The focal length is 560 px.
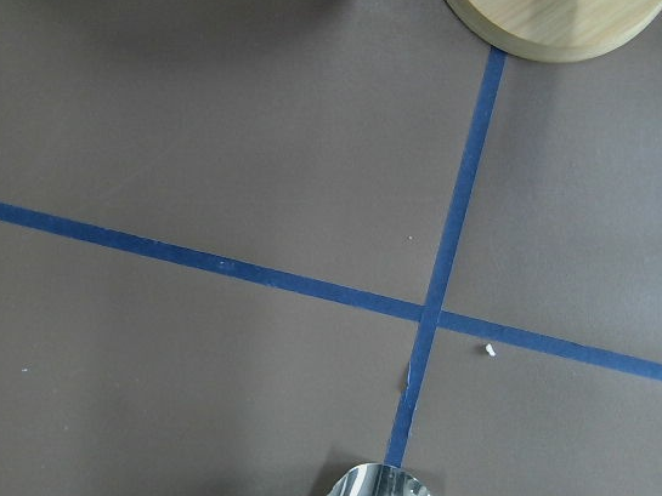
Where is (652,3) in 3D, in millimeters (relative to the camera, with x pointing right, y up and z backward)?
(180, 137, -315)

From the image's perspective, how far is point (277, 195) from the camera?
318 mm

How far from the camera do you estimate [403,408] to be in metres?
0.32

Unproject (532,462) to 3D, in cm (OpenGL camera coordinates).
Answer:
(11.7, -12.5, -32.2)

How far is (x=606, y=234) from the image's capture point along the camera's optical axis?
325 millimetres

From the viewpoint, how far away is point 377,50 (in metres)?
0.32

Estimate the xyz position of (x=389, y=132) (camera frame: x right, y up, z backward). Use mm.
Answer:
(33, 66, -321)

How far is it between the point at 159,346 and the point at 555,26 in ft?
0.93

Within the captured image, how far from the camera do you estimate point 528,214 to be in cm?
32.3

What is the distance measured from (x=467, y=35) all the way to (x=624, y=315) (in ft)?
0.61

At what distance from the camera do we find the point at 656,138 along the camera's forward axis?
1.070 feet

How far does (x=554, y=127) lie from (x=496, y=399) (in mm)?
160

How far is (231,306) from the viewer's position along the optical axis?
0.32 metres

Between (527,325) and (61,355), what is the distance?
26.5cm

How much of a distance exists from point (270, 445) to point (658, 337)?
0.768 ft

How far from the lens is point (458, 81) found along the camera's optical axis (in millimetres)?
322

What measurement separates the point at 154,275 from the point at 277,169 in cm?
9.1

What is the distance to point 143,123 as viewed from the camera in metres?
0.32
